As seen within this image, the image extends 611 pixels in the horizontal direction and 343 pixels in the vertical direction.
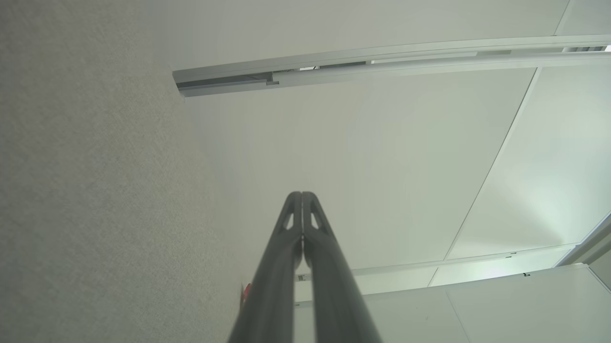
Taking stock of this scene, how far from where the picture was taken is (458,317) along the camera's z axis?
1.156 meters

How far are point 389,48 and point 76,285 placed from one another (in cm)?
70.4

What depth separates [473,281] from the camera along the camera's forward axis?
1359 millimetres

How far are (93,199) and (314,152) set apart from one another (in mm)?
639

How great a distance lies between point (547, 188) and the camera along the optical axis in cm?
96.0

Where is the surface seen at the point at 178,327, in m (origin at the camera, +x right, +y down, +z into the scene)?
(-0.143, 0.165, 0.255)

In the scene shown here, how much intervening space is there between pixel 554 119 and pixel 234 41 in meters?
1.043

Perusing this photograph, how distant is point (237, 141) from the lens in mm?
721

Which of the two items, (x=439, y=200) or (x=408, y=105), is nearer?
(x=408, y=105)

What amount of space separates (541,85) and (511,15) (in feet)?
0.875

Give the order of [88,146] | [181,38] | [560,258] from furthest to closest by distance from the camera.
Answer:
[560,258] > [181,38] > [88,146]

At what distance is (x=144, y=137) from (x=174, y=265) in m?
0.145

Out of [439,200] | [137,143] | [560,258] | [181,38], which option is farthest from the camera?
[560,258]

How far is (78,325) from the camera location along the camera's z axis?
0.143 m

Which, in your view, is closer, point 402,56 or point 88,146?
point 88,146

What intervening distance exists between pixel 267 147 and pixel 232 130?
115 mm

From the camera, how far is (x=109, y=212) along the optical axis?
17.9cm

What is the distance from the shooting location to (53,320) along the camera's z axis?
12.8 centimetres

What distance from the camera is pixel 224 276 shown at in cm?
42.1

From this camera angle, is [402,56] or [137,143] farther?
[402,56]

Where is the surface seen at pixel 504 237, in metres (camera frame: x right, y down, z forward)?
(1.007, 0.291, 1.158)

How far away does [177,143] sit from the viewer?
30.8 centimetres

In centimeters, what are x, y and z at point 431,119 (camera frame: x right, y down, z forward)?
(39.3, -19.3, 73.1)
